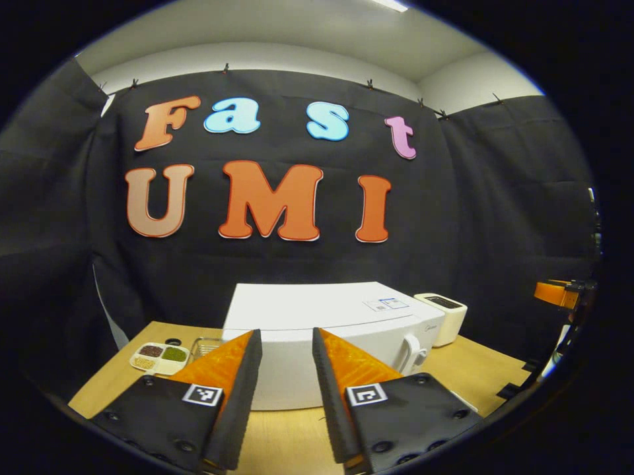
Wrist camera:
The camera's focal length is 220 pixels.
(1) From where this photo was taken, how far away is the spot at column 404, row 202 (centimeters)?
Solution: 88.5cm
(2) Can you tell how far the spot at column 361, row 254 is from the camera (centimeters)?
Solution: 83.8cm
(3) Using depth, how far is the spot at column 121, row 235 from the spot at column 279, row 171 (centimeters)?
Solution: 72.0cm
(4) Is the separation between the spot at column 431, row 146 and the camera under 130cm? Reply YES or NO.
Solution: YES
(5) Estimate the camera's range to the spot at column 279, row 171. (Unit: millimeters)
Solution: 736mm
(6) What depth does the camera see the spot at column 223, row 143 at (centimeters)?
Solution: 68.0cm
